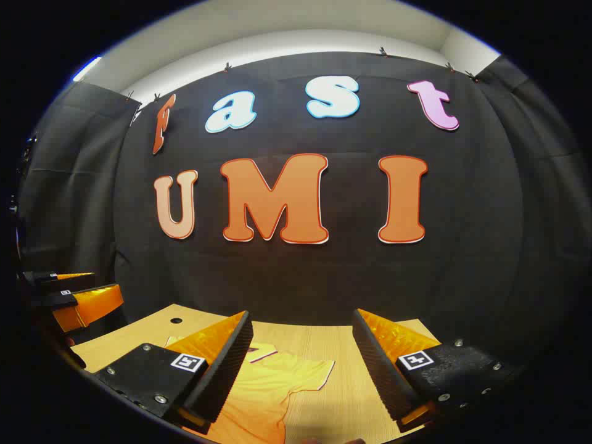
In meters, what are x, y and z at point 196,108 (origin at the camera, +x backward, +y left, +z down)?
(-0.670, 0.453, -0.591)

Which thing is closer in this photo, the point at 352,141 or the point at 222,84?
the point at 352,141

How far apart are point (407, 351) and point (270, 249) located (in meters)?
0.593

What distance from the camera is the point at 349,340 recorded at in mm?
515

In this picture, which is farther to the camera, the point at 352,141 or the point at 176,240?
the point at 176,240

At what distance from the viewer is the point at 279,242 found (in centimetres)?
63.4

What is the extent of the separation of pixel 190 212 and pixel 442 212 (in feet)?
2.971

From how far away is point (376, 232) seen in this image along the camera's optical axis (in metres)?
0.568

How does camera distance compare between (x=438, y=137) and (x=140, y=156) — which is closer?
(x=438, y=137)

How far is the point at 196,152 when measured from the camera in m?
0.675

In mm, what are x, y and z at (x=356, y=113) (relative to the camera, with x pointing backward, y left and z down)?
(-548, -202, -415)

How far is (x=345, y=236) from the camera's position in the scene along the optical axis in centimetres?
59.0

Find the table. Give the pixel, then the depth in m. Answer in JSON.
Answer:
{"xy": [149, 330], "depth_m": 0.471}

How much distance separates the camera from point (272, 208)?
2.058 ft

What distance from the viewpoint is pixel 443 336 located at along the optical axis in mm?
519

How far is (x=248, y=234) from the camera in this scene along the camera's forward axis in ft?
2.148

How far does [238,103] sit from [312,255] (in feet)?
2.349

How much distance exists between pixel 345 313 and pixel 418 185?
1.804 feet
